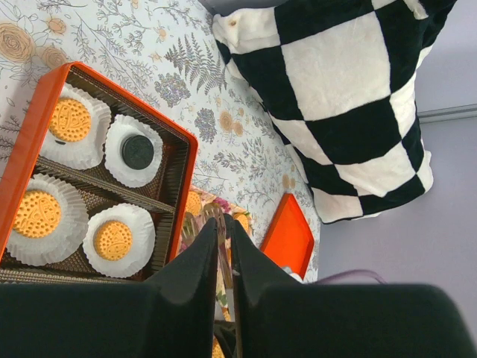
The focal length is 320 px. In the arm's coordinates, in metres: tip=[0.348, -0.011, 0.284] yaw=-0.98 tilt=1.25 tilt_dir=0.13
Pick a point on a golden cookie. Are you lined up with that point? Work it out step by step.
Golden cookie: at (38, 216)
Where the gripper would land if lowered straight down: (11, 224)
Offset right in the image ≈ 0.024 m
Offset up in the image ≈ 0.008 m
Image right, in the arm's axes = (cos(yaw), sin(yaw)) = (cos(-0.98), sin(-0.98)) = (0.557, -0.830)
Image up, in the arm's axes = (-sin(yaw), cos(yaw)) = (0.830, 0.557)
Move = offset right × image right + offset up × image up = 0.024 × (0.557, -0.830) + 0.008 × (0.830, 0.557) = (0.020, -0.015) m
Target = tip + move = (0.348, -0.011) + (0.020, -0.015) = (0.368, -0.026) m
Length of the move = √(0.020² + (-0.015)²) = 0.025 m
Lined up (within 0.02 m)? 0.025 ≥ 0.02, so no
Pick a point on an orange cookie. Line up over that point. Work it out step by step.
Orange cookie: at (112, 240)
Where the gripper would land if lowered straight down: (11, 224)
Offset right in the image ≈ 0.112 m
Offset up in the image ≈ -0.018 m
Image right, in the arm's axes = (cos(yaw), sin(yaw)) = (cos(-0.98), sin(-0.98)) = (0.557, -0.830)
Image up, in the arm's axes = (-sin(yaw), cos(yaw)) = (0.830, 0.557)
Move = offset right × image right + offset up × image up = 0.112 × (0.557, -0.830) + (-0.018) × (0.830, 0.557) = (0.047, -0.103) m
Target = tip + move = (0.348, -0.011) + (0.047, -0.103) = (0.395, -0.114) m
Length of the move = √(0.047² + (-0.103)²) = 0.113 m
Lined up before the move (within 0.02 m)? 0.113 ≥ 0.02, so no
